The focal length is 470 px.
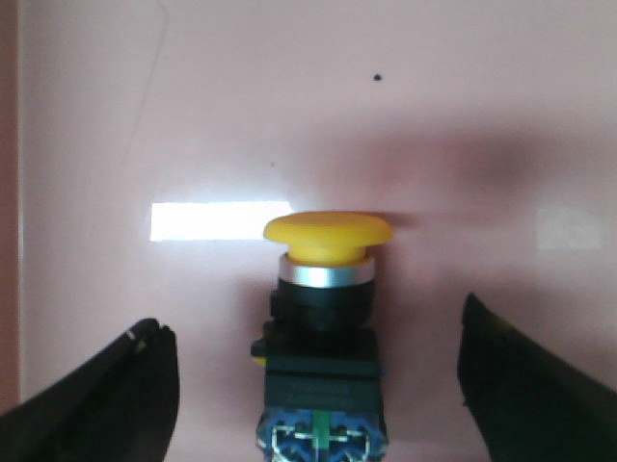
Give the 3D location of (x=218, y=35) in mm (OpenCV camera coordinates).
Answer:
(-31, -65, 169)

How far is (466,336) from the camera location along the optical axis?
111 millimetres

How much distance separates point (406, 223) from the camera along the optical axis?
0.17 meters

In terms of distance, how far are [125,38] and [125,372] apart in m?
0.13

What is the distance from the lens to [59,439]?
6.9 centimetres

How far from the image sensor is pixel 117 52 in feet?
0.56

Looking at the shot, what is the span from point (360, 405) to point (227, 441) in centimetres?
6.5

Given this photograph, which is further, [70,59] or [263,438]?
[70,59]

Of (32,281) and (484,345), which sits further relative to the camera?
(32,281)

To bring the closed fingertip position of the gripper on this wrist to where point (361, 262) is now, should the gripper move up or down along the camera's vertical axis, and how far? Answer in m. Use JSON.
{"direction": "up", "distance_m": 0.019}

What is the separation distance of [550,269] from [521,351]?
8.3 cm

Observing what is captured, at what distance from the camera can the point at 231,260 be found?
0.17 metres

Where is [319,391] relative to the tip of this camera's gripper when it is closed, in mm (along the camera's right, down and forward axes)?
(1, 17, 19)

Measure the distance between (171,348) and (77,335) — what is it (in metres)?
0.08

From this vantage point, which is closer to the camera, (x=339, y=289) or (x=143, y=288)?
(x=339, y=289)

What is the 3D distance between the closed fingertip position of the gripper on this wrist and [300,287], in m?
0.03

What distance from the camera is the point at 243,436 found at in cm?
17.2

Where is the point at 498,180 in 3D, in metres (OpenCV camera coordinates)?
(0.066, -0.013, 0.162)

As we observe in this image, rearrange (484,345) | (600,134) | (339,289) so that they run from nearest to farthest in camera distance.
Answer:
(484,345) < (339,289) < (600,134)

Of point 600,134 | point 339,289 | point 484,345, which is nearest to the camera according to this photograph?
point 484,345

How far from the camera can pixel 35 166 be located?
0.17m

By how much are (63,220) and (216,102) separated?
2.80 inches

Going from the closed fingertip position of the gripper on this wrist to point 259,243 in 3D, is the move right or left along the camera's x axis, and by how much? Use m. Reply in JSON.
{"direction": "left", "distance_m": 0.019}

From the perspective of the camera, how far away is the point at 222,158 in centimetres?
16.9

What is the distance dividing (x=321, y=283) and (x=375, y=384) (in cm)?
3.2

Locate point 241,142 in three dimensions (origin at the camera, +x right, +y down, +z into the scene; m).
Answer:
(-0.023, -0.027, 0.169)

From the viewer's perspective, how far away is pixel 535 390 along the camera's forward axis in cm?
8.1
